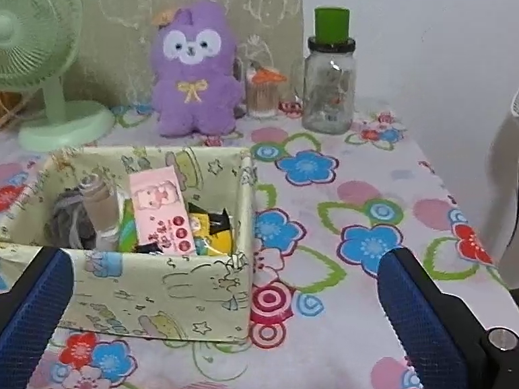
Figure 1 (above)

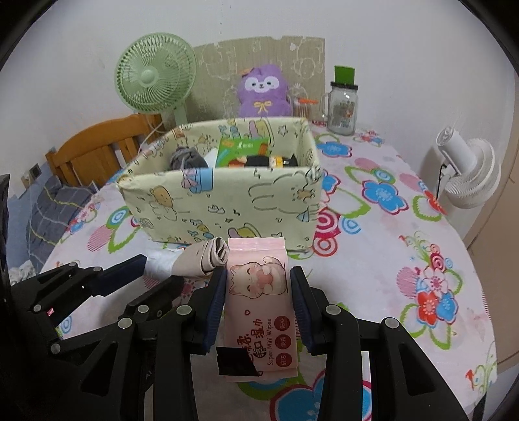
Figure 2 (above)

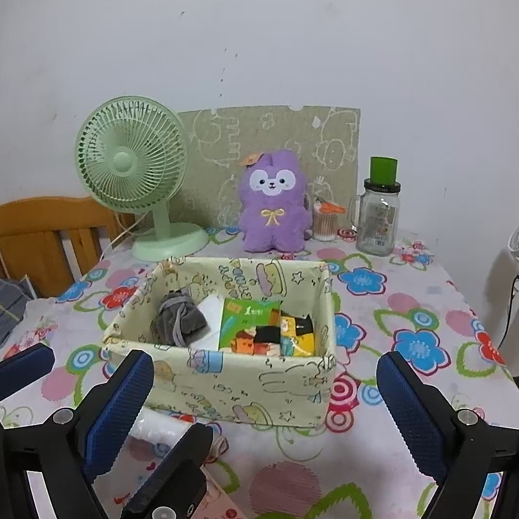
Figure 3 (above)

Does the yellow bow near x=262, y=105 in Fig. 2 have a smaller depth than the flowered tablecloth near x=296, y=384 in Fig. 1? No
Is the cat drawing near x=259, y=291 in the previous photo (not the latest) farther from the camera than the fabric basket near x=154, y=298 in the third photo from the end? No
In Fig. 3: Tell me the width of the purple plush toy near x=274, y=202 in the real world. 12.9 centimeters
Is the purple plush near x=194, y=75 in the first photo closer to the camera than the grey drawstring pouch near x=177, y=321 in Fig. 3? No
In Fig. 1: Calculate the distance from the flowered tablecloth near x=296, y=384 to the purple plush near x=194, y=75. 46.2 centimeters
